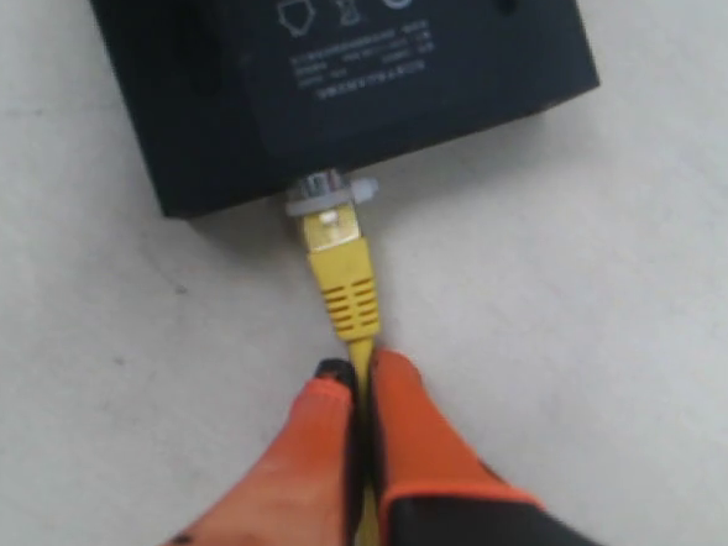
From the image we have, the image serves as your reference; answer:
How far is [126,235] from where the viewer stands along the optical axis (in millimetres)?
124

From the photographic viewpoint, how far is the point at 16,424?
121 mm

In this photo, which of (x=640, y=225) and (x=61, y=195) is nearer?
(x=61, y=195)

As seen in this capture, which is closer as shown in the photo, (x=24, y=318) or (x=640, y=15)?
(x=24, y=318)

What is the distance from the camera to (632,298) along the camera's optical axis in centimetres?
14.4

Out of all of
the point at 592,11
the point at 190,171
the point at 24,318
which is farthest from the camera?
the point at 592,11

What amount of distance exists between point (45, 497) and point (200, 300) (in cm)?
4.8

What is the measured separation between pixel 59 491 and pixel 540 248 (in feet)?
0.369

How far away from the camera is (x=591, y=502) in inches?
5.63

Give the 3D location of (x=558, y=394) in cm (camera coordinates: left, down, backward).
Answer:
(-4.4, 2.8, -14.1)

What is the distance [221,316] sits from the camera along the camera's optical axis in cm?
12.7

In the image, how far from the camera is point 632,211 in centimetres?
14.4

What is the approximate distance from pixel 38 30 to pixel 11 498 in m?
0.093

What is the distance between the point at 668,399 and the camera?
0.146 meters

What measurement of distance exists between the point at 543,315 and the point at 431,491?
0.250ft

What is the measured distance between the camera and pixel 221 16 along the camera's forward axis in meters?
0.100

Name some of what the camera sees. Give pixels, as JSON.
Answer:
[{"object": "yellow ethernet cable", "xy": [349, 284]}]

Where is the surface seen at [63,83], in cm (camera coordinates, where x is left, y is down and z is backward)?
(6.1, -3.8, -12.2)
